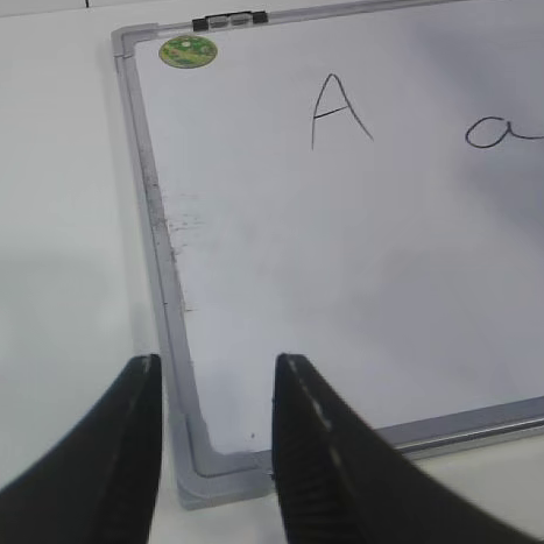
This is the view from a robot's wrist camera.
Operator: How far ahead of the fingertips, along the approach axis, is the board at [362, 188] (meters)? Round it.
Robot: 0.33 meters more.
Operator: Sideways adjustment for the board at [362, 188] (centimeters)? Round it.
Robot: Best guess: 12 centimeters to the right.
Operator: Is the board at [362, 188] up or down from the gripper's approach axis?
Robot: It's down in the gripper's frame.
